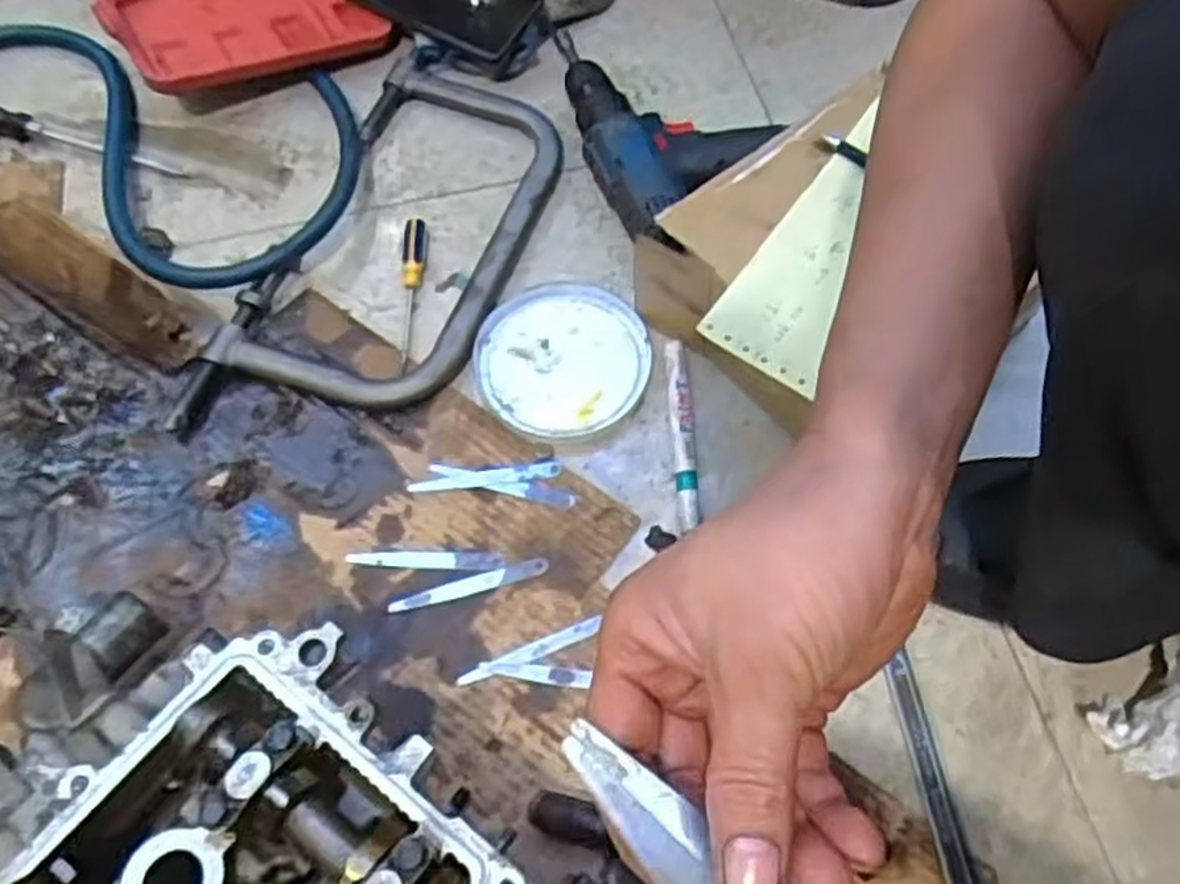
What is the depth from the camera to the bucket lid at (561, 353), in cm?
65.6
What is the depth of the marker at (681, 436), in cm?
63.4
